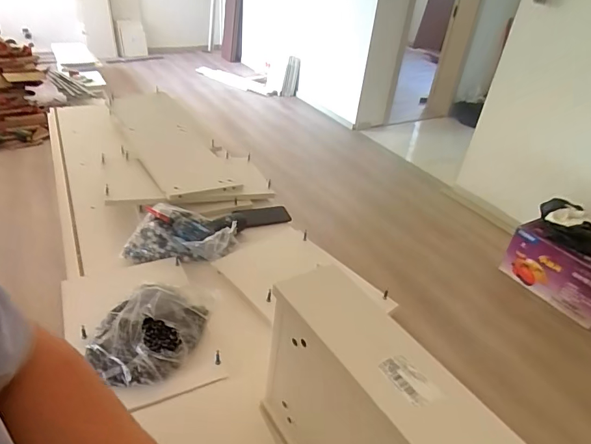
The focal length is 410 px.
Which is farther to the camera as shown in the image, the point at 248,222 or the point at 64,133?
the point at 64,133

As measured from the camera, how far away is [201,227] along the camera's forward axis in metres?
1.058

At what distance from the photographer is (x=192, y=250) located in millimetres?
1019

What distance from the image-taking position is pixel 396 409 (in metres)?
0.439

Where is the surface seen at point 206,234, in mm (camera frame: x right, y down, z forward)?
(-226, 30, 1021)

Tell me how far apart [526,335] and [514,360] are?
0.152 meters

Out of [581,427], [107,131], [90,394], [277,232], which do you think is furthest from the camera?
[581,427]

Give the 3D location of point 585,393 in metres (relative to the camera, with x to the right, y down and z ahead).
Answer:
(1.528, 0.910, 2.347)

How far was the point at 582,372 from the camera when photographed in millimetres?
2387

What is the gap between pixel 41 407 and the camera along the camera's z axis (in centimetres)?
35.8

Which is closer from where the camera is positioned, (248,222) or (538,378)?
(248,222)

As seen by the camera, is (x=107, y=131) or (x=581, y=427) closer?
(x=107, y=131)

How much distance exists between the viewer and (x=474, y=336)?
7.789ft

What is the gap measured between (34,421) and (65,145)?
1.646m

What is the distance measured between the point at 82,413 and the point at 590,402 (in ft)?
8.965

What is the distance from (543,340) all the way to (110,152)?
2420mm

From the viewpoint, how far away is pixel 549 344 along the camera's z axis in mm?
2388

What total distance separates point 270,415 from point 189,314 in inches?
10.17

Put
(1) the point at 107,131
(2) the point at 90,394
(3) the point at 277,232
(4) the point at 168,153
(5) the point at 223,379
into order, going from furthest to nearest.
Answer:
1. (1) the point at 107,131
2. (4) the point at 168,153
3. (3) the point at 277,232
4. (5) the point at 223,379
5. (2) the point at 90,394

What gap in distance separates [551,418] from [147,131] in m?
2.448

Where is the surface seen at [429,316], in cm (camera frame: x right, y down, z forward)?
(73.3, 52.5, 237.0)

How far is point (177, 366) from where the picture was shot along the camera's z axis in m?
0.745

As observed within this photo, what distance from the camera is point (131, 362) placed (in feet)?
2.280
